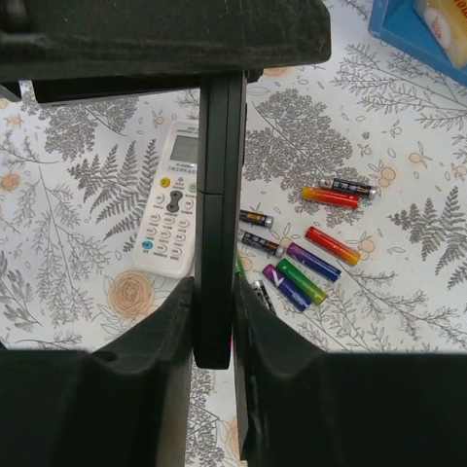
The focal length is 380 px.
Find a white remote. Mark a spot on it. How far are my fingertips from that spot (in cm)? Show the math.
Where the fingertips would meet: pixel (213, 287), depth ~ 14.9 cm
White remote: pixel (165, 235), depth ~ 29.9 cm
Ahead = object depth - fingertip depth = 29.9 - 14.9 = 15.0 cm
Right of the fingertips ~ -3.9 cm
Down from the fingertips ~ -2.1 cm
Total distance = sqrt(ahead**2 + right**2 + down**2) = sqrt(15.0**2 + (-3.9)**2 + (-2.1)**2) = 15.6 cm
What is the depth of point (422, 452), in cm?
2.9
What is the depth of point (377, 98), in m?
0.312
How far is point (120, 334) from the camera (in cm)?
31.4
